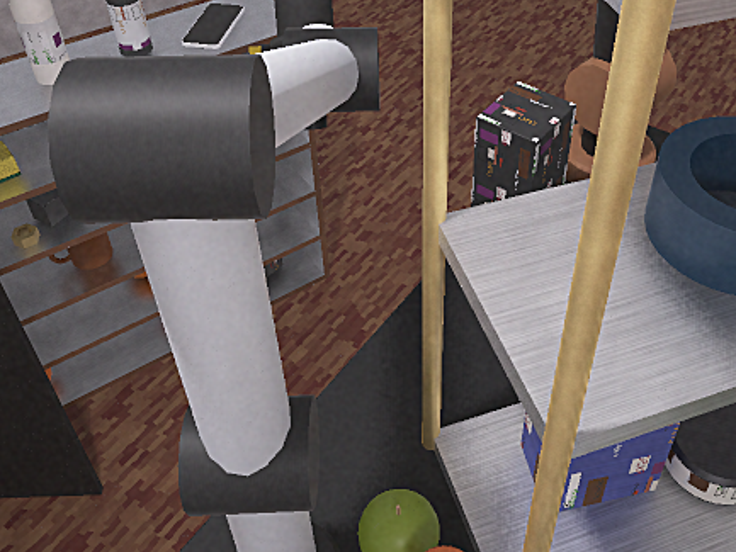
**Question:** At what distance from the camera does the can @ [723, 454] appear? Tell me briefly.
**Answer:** Its depth is about 0.636 m.

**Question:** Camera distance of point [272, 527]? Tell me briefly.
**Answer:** Roughly 0.516 m from the viewpoint.

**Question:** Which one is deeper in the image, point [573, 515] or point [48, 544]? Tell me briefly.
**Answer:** Point [48, 544] sits farther back.

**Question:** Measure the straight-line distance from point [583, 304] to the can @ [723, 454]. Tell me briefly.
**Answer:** Roughly 0.391 m in a straight line.

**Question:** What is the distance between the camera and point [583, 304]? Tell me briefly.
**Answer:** It's about 0.319 m away.

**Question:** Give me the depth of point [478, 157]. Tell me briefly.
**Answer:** 0.763 m.

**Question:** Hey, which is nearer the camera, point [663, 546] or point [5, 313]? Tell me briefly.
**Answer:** The closer one is point [663, 546].

